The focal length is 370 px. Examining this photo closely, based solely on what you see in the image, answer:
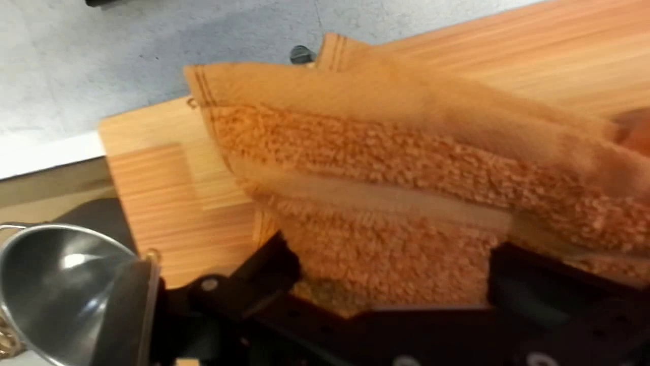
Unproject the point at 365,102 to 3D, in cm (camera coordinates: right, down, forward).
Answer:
(1.3, -2.6, 12.0)

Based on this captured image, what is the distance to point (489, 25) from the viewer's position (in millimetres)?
125

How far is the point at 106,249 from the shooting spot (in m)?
0.274

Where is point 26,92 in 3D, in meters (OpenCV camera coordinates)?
(-0.658, -0.200, 0.826)

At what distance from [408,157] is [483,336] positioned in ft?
0.183

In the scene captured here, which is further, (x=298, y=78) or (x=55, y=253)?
(x=55, y=253)

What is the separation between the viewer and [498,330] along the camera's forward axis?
0.086m

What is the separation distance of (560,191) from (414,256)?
1.94 inches

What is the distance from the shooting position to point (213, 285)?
108 millimetres

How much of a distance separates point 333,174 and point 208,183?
5.9 centimetres

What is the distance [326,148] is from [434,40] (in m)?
0.054

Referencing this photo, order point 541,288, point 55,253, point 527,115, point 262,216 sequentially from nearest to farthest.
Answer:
point 541,288 < point 527,115 < point 262,216 < point 55,253

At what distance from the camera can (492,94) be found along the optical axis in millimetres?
117

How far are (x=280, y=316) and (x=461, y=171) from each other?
7.2 cm

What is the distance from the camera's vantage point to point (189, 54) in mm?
741

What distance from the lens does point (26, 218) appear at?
285 mm

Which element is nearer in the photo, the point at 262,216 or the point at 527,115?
the point at 527,115

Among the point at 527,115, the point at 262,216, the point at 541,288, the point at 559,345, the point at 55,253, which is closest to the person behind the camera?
the point at 559,345

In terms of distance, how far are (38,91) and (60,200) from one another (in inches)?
28.76

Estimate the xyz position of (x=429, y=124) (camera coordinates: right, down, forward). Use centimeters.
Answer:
(3.4, -1.9, 11.9)

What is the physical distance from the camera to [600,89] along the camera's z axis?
12.5 centimetres

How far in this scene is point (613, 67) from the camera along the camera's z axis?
0.405 feet

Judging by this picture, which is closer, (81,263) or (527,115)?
(527,115)
